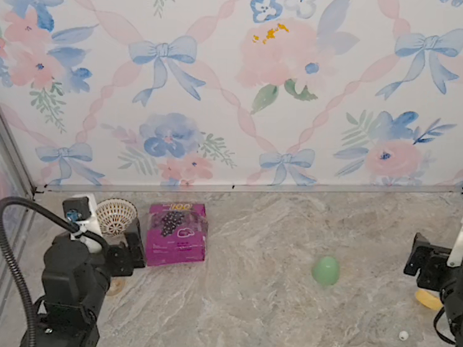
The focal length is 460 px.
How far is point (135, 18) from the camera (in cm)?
93.5
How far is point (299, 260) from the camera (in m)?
1.098
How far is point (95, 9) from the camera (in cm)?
92.0
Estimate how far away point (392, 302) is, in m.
1.024
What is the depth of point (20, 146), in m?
1.171
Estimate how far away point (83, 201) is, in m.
0.657
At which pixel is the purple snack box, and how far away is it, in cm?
(177, 232), 105.7 cm
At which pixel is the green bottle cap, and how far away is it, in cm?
(326, 270), 104.4 cm
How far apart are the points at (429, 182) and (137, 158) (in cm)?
79.0
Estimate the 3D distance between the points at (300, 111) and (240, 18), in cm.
26.3
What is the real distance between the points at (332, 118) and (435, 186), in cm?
39.0
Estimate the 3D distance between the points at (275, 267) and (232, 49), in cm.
48.8
